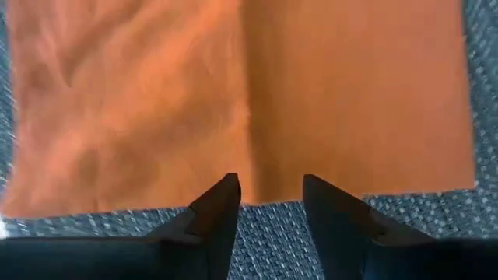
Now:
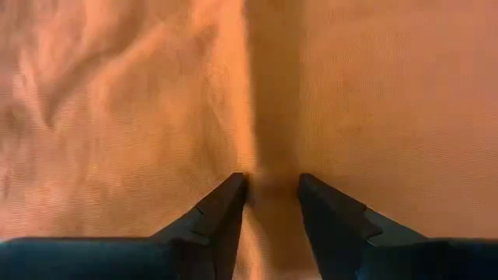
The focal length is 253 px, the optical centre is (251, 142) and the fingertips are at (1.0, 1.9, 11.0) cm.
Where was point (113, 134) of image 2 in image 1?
[122, 89]
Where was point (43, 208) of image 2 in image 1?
[66, 152]
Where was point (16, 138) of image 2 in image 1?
[40, 95]
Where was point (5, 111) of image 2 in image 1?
[31, 73]
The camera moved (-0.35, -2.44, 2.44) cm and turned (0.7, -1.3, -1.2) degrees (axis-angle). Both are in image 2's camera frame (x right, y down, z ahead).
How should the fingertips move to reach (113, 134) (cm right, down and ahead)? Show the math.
Same point in image 1: (122, 89)
Lens distortion: small
Corrected for the turn = (122, 89) rotated by (-0.7, 1.3, 1.2) degrees = (131, 90)
Disparity in y = 90 - 134 = -44 px
Pixels from centre = 90 - 142 = -52 px
Depth = (focal length × move down - pixels from centre × move ahead) / disparity = (253 × (-2.44) - (-52) × 2.44) / (-44) = (-617.32 - (-126.88)) / (-44) = -490.44 / (-44) = 11.1 cm
Right of the camera = (x - centre x) × depth / focal length = (113 - 251) × 11.1 / 253 = -6.1 cm
Down from the camera = (y - centre y) × depth / focal length = (134 - 142) × 11.1 / 253 = -0.4 cm
From the fingertips = (right, down, depth) - fingertips = (-6.1, -0.4, 11.1) - (1.0, 1.9, 11.0) = (-7.1, -2.3, 0.1) cm
Would closing now pinch that exact spot? no
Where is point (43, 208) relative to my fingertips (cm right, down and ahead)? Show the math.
Same point in image 1: (66, 152)
Lens distortion: small
Corrected for the turn = (66, 152) rotated by (-0.7, 1.3, 1.2) degrees = (74, 151)
Disparity in y = 151 - 208 = -57 px
Pixels from centre = 151 - 142 = 9 px
Depth = (focal length × move down - pixels from centre × move ahead) / disparity = (253 × (-2.44) - 9 × 2.44) / (-57) = (-617.32 - 21.96) / (-57) = -639.28 / (-57) = 11.2 cm
Right of the camera = (x - centre x) × depth / focal length = (43 - 251) × 11.2 / 253 = -9.2 cm
Down from the camera = (y - centre y) × depth / focal length = (208 - 142) × 11.2 / 253 = 2.9 cm
From the fingertips = (right, down, depth) - fingertips = (-9.2, 2.9, 11.2) - (1.0, 1.9, 11.0) = (-10.2, 1.0, 0.2) cm
Would closing now pinch that exact spot? no
